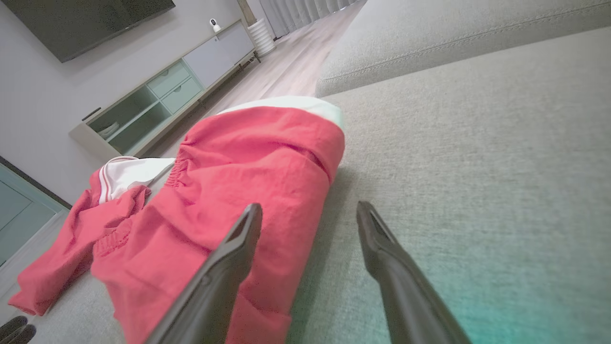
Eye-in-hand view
The spot at pixel column 301, row 46 appears at a camera distance of 2.46 m.
From the look of it, the spot at pixel column 45, row 152 is 1.60 m from the camera.
A straight line from the spot at pixel column 203, row 284 to the spot at pixel column 175, row 92 would be 2.41 m long.
For the spot at pixel column 175, row 92 versus the spot at pixel column 203, row 284, the deeper object is the spot at pixel column 175, row 92.
The spot at pixel column 206, row 81 is at a depth of 2.26 m.
Depth comparison of the spot at pixel column 98, row 134 and the spot at pixel column 450, row 100: the farther is the spot at pixel column 98, row 134.
